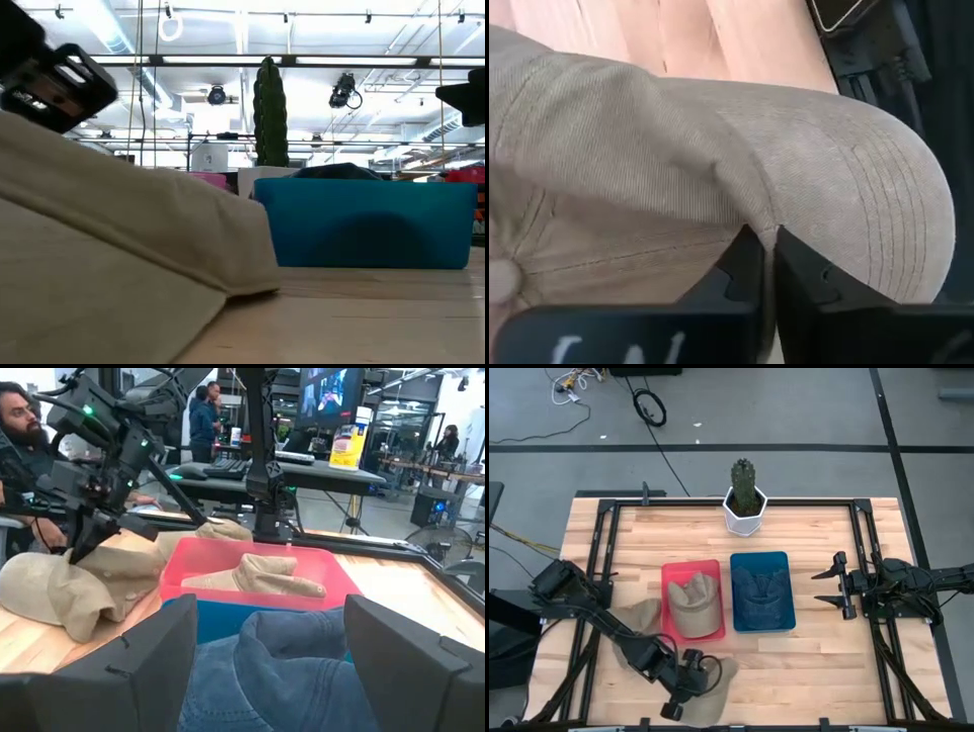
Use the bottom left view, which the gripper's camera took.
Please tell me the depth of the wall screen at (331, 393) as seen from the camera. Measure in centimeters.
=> roughly 116.2 cm
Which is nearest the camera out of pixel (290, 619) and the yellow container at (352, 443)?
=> pixel (290, 619)
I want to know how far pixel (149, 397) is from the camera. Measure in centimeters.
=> roughly 44.8 cm
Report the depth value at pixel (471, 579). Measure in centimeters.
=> roughly 64.4 cm
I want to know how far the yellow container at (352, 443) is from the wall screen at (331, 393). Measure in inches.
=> roughly 7.8 in
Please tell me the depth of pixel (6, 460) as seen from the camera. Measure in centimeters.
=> roughly 73.3 cm
